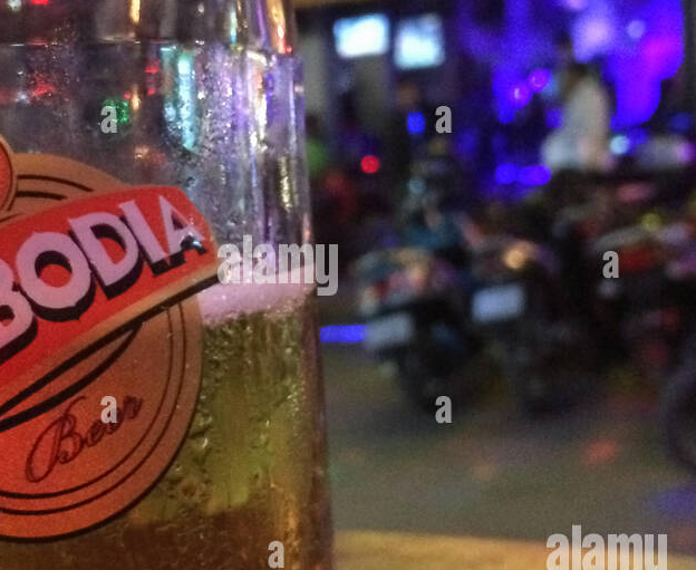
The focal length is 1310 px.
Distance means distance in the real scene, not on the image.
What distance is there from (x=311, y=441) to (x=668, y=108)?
25.3 feet

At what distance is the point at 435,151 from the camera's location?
251 inches

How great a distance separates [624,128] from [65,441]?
694 cm

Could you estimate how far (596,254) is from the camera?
16.2 feet

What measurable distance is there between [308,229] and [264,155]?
0.16 feet

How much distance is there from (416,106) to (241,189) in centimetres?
784

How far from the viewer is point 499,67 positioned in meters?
8.40

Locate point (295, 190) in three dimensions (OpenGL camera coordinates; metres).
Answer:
(-0.02, 0.04, -0.53)

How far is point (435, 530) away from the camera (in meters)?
3.19

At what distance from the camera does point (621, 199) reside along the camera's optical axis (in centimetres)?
542

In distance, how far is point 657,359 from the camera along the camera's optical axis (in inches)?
190

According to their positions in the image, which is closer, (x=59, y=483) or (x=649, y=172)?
(x=59, y=483)

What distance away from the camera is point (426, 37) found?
28.3 feet

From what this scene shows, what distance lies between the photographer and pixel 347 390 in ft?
15.8

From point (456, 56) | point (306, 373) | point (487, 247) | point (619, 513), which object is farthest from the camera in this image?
point (456, 56)

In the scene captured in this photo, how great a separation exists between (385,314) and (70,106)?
4.14m

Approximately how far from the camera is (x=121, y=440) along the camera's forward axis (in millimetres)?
427

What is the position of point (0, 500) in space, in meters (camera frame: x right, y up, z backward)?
(-0.11, -0.07, -0.42)

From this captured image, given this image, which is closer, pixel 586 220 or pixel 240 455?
pixel 240 455

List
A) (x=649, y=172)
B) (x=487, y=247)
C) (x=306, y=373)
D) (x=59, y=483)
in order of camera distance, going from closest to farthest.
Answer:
1. (x=59, y=483)
2. (x=306, y=373)
3. (x=487, y=247)
4. (x=649, y=172)

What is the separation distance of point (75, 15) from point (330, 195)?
6.68 metres

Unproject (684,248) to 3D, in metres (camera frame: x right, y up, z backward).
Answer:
(1.19, 0.13, -4.72)

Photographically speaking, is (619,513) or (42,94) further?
(619,513)
